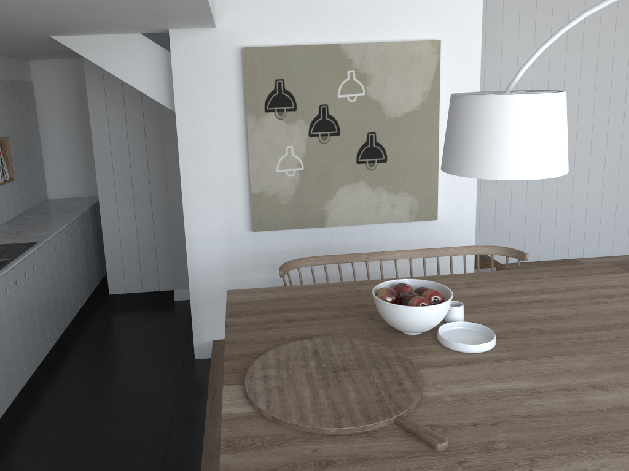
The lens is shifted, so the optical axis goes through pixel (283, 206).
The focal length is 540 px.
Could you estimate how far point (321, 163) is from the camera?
12.0 ft

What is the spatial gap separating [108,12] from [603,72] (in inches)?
176

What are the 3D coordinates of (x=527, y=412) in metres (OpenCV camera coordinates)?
(0.73, 0.61, 1.62)

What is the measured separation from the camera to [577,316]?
7.41 ft

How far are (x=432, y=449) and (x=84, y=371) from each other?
3.00 metres

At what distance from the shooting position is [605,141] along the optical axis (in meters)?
5.14

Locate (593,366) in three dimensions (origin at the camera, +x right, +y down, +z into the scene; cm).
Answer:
(107, 55, 186)

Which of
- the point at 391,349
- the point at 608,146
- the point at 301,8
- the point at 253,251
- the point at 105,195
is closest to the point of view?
the point at 391,349

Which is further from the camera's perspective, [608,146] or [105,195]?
[608,146]

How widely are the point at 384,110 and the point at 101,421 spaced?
2.63 metres

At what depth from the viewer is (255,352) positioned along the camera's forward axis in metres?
2.07

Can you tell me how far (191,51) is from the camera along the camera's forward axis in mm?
3503

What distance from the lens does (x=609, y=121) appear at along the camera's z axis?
510 cm

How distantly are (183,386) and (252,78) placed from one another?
6.77 ft

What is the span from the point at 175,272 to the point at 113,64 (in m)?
2.10

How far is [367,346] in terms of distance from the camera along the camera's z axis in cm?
203

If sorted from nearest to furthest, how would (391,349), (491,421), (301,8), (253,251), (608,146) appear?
(491,421) < (391,349) < (301,8) < (253,251) < (608,146)

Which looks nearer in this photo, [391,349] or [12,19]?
[391,349]

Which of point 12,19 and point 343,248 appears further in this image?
point 343,248

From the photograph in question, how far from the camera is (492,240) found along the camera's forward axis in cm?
524

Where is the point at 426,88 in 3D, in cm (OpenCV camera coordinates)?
(95, -79, 362)

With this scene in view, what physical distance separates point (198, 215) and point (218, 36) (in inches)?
46.9

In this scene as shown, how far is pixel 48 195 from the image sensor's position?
18.5 feet
